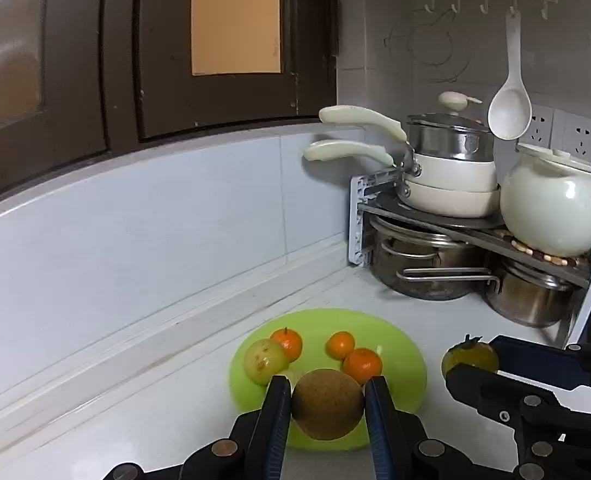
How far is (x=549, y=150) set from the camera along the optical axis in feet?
1.153

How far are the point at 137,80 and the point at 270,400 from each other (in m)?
0.423

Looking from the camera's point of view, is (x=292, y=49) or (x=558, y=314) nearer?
(x=558, y=314)

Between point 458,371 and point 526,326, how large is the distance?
406 millimetres

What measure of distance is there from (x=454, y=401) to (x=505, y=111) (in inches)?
16.21

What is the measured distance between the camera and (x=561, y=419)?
70mm

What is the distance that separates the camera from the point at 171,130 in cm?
41.3

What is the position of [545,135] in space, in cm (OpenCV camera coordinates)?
(41.8, -20.5, 44.2)

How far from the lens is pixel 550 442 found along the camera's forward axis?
0.065 m

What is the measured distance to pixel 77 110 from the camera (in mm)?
323

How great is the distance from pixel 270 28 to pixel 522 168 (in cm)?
43.4

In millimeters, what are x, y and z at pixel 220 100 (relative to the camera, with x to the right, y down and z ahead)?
(-110, -204, 448)

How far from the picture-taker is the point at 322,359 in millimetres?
382

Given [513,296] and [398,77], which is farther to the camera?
[398,77]

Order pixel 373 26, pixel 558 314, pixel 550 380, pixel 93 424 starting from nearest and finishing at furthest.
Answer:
pixel 550 380 → pixel 93 424 → pixel 558 314 → pixel 373 26

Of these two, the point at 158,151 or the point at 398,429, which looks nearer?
the point at 398,429

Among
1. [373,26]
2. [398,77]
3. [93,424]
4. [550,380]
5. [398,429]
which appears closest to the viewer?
[398,429]

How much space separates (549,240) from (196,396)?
467 mm

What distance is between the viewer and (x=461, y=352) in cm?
14.0

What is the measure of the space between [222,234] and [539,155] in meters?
0.414

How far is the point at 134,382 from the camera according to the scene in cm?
36.1

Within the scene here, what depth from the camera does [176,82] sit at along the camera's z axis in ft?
1.303

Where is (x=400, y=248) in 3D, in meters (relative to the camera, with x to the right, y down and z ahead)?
(0.155, 0.010, 0.483)
